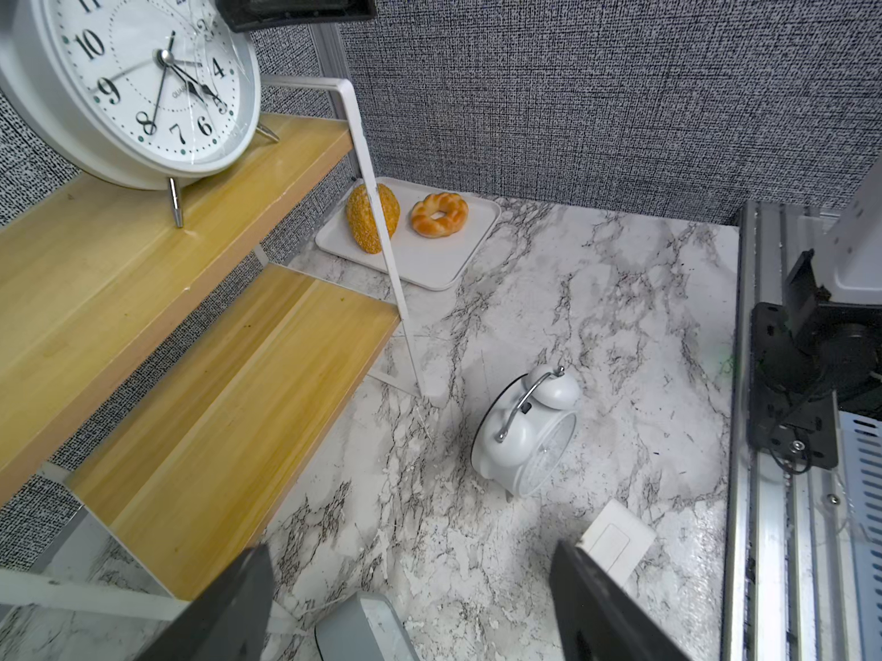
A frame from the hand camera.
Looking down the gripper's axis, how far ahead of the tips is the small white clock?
About 15.7 cm
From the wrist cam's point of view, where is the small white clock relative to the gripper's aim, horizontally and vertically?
Left: 13.2 cm, then up: 11.3 cm
